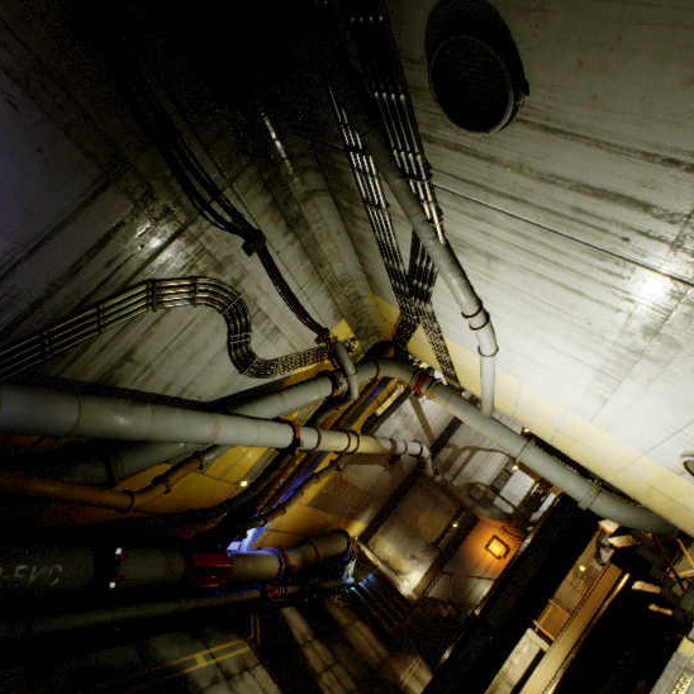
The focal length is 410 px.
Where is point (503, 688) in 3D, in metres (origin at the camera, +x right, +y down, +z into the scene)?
(5.75, 12.57, 14.17)

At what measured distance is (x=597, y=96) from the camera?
267cm

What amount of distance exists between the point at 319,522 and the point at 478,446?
31.2ft

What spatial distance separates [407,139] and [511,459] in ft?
60.7

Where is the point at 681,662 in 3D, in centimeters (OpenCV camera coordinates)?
(525, 496, 598)

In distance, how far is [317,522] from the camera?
14.6m

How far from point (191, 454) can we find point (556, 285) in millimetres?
6906

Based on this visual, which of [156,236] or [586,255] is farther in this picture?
[156,236]

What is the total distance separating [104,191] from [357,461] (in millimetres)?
11765

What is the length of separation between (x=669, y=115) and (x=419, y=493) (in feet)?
64.7

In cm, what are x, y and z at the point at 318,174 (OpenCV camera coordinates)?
(-42, -258, 623)

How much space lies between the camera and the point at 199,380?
7056mm

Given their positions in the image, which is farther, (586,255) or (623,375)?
(623,375)

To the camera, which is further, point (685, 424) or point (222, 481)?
point (222, 481)

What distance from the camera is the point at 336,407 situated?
1015cm

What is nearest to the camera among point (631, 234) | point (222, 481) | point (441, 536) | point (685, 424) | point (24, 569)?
point (631, 234)

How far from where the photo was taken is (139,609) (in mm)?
6348

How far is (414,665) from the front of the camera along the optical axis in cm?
1391

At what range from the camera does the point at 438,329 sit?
7460mm

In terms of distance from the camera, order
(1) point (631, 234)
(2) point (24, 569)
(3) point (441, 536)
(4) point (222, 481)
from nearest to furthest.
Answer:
(1) point (631, 234), (2) point (24, 569), (4) point (222, 481), (3) point (441, 536)

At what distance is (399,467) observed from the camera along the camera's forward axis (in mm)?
18630

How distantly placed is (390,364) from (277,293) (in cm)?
405

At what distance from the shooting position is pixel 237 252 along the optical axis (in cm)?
631
